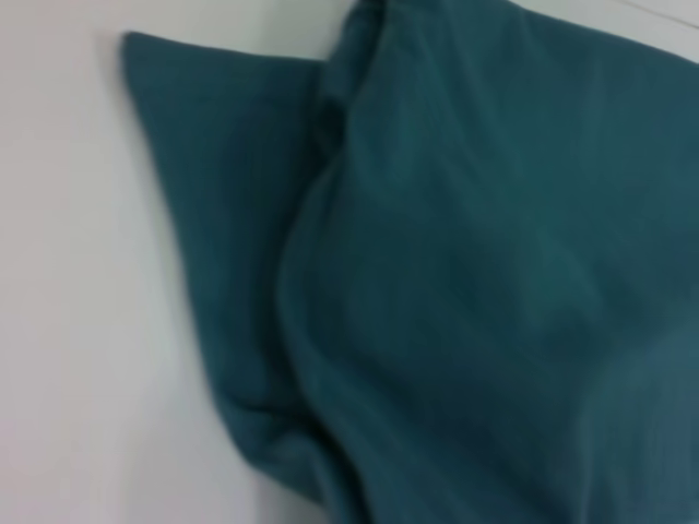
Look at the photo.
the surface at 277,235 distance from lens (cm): 22.9
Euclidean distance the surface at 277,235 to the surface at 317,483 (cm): 8.3
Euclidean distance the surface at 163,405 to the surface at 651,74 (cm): 31.7
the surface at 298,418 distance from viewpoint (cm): 20.4
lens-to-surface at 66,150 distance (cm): 20.9
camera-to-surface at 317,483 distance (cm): 19.8
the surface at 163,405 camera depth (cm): 19.2
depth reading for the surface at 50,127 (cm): 20.9
